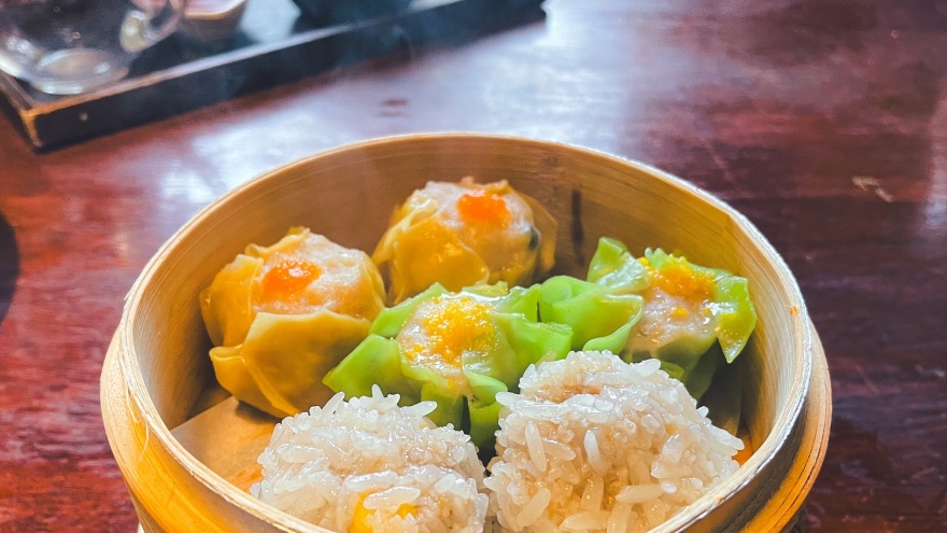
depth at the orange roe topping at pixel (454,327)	29.1 centimeters
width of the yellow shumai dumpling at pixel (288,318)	5.0 centimeters
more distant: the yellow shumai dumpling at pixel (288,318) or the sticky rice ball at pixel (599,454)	The yellow shumai dumpling
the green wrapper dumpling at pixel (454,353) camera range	28.9 centimeters
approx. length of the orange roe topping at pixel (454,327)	2.2 centimeters
